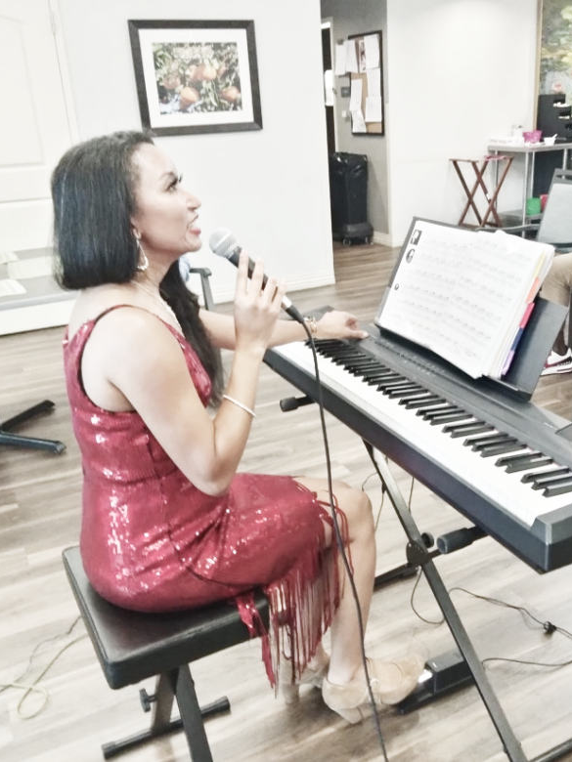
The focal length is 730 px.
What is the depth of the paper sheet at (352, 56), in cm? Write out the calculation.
Endpoints: (350, 39), (352, 72)
Physical size ~ 32.3 cm
Size in the image = sqrt((352 - 350)**2 + (72 - 39)**2) = 33 px
Depth = focal length * physical size / size in the image = 730 * 32.3 / 33 = 714.5 cm
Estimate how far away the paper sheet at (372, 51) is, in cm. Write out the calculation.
Endpoints: (370, 34), (373, 68)
Physical size ~ 31.3 cm
Size in the image = sqrt((373 - 370)**2 + (68 - 34)**2) = 34 px
Depth = focal length * physical size / size in the image = 730 * 31.3 / 34 = 672.0 cm
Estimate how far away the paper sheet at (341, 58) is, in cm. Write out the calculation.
Endpoints: (343, 42), (342, 76)
Physical size ~ 33.7 cm
Size in the image = sqrt((343 - 342)**2 + (76 - 42)**2) = 34 px
Depth = focal length * physical size / size in the image = 730 * 33.7 / 34 = 723.6 cm
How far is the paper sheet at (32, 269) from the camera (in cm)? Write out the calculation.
Endpoints: (7, 271), (52, 264)
Physical size ~ 20.3 cm
Size in the image = sqrt((52 - 7)**2 + (271 - 264)**2) = 46 px
Depth = focal length * physical size / size in the image = 730 * 20.3 / 46 = 322.2 cm
